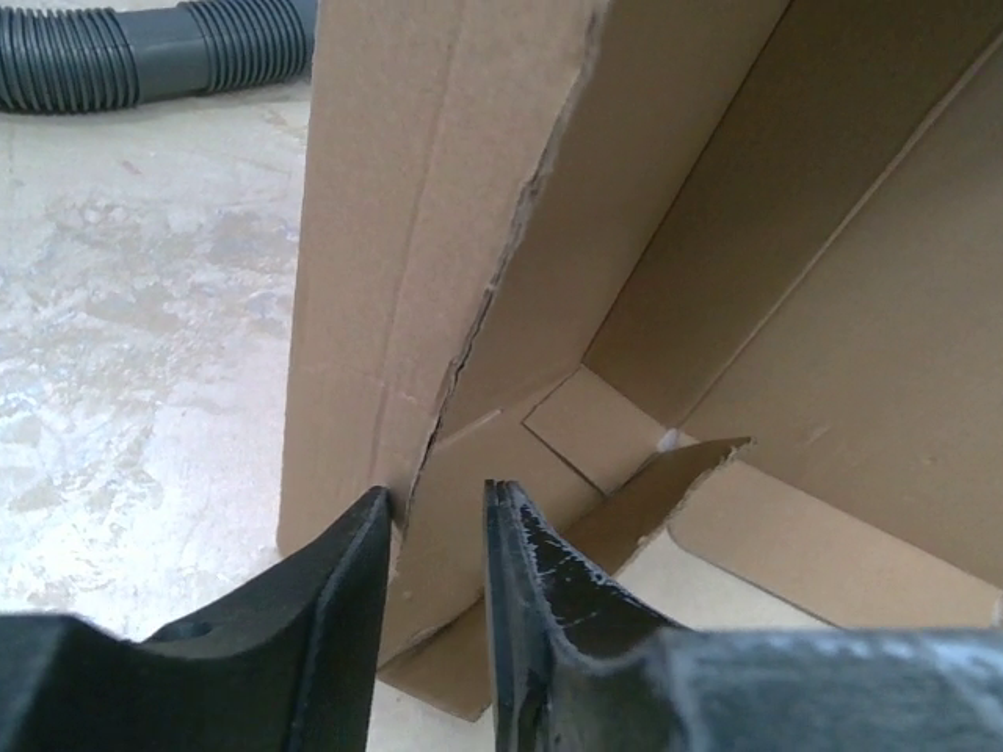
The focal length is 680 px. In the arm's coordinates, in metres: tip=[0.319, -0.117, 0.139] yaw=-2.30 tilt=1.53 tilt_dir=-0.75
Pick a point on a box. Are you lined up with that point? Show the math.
Box: pixel (695, 223)
Where the gripper would land if lowered straight down: (359, 659)
Gap right in the picture ≈ 0.106 m
Gap up in the picture ≈ 0.151 m
Picture right, in the arm's axes = (cos(yaw), sin(yaw)) = (cos(-2.30), sin(-2.30)) = (-0.666, -0.746)
Picture up, in the arm's axes = (-sin(yaw), cos(yaw)) = (0.746, -0.666)
Move = gap right × picture right + gap up × picture up = 0.106 × (-0.666, -0.746) + 0.151 × (0.746, -0.666) = (0.042, -0.180) m
New position = tip + move = (0.319, -0.117) + (0.042, -0.180) = (0.361, -0.297) m
Length of the move = √(0.042² + (-0.180)²) = 0.185 m
Lined up (within 0.02 m)? 0.185 ≥ 0.02, so no
